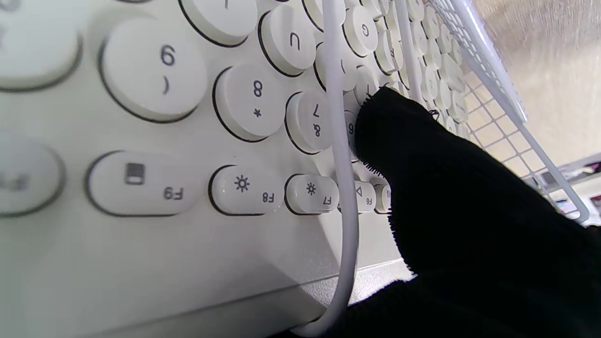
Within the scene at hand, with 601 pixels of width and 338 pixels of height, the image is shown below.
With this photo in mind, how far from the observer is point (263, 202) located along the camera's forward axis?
0.238ft

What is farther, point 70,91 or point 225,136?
point 225,136

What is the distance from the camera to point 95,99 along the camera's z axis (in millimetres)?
50

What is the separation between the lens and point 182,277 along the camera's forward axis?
0.057 meters

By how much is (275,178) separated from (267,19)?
5.0 cm

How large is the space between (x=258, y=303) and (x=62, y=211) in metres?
0.048

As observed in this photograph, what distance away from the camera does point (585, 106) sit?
395 millimetres

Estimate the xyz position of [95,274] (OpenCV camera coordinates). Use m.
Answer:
(-0.039, 0.020, 0.047)

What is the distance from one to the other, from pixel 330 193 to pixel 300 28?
0.059m

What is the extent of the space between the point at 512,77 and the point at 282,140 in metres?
0.317

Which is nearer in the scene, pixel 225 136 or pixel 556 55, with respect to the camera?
pixel 225 136

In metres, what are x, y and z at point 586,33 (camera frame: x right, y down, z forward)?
(0.263, -0.124, 0.242)

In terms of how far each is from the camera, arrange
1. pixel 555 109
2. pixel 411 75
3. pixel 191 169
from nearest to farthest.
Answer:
pixel 191 169 → pixel 411 75 → pixel 555 109

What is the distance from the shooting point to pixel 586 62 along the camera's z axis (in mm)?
286

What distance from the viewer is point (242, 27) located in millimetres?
74

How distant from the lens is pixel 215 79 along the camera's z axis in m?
0.070

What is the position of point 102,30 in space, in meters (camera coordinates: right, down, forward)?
(-0.041, -0.029, 0.052)

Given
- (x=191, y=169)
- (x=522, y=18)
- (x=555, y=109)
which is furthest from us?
(x=555, y=109)

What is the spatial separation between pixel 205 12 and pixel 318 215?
0.220 ft

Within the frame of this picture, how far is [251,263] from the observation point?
68 mm

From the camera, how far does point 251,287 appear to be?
0.067 m

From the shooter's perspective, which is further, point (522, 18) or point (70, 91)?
point (522, 18)

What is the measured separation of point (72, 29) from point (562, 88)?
468mm
